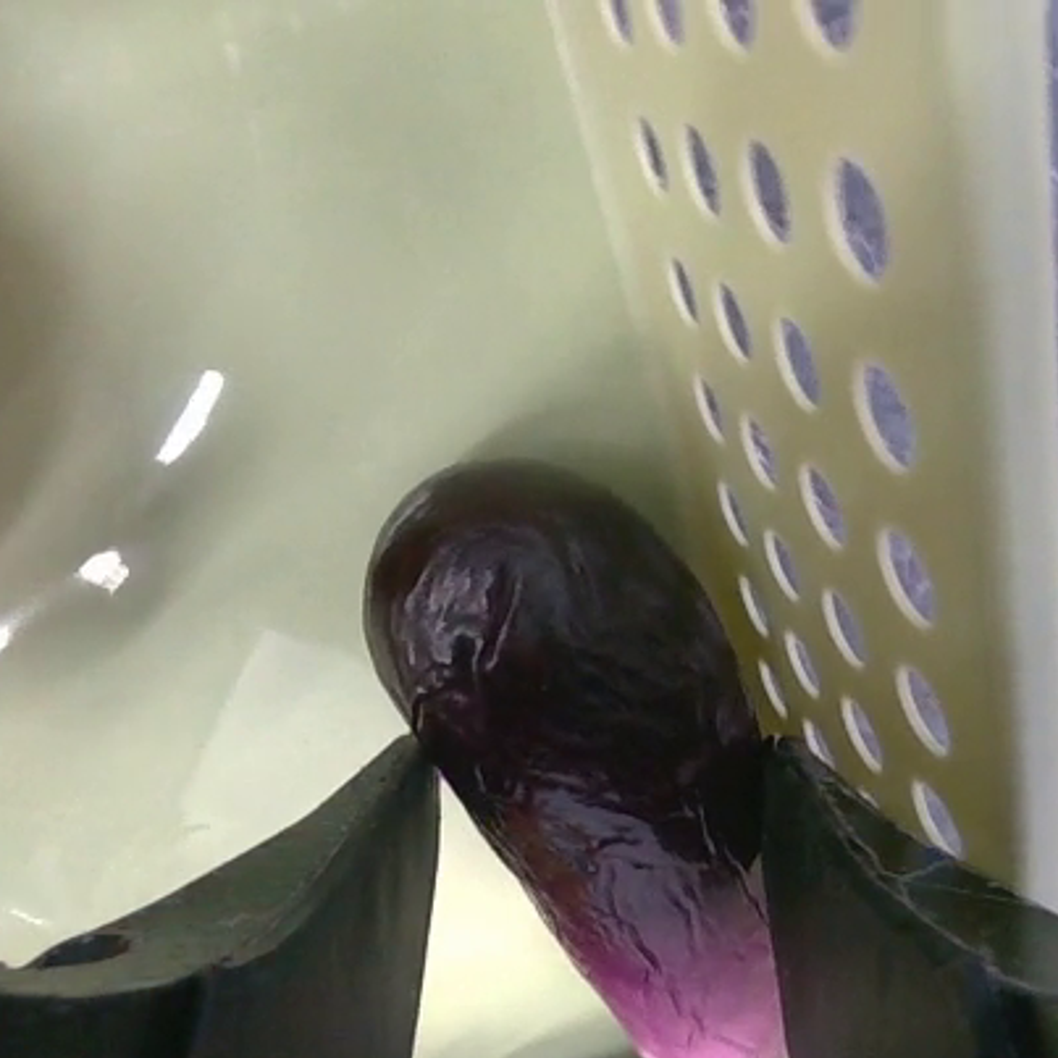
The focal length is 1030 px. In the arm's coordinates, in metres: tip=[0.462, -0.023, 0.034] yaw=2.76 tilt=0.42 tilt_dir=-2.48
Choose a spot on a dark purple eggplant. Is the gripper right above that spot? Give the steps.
Dark purple eggplant: at (550, 649)
Where the gripper would land: (598, 749)
Offset right in the picture ≈ -0.009 m
Offset up in the picture ≈ 0.025 m
Picture right, in the arm's axes = (cos(yaw), sin(yaw)) = (cos(2.76), sin(2.76)) = (-0.928, 0.372)
Picture up, in the arm's axes = (-sin(yaw), cos(yaw)) = (-0.372, -0.928)
Move = offset right × picture right + offset up × picture up = -0.009 × (-0.928, 0.372) + 0.025 × (-0.372, -0.928) = (-0.001, -0.027) m
Target = tip + move = (0.462, -0.023) + (-0.001, -0.027) = (0.461, -0.050) m
Length of the move = √((-0.001)² + (-0.027)²) = 0.027 m
Lined up (within 0.02 m)? 0.027 ≥ 0.02, so no
